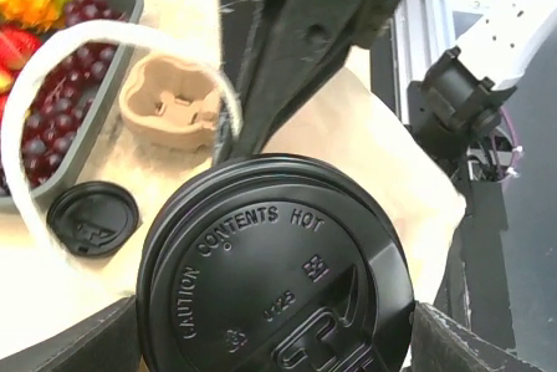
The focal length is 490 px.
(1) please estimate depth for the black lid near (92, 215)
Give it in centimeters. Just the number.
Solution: 52.4
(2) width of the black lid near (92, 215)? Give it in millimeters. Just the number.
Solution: 84
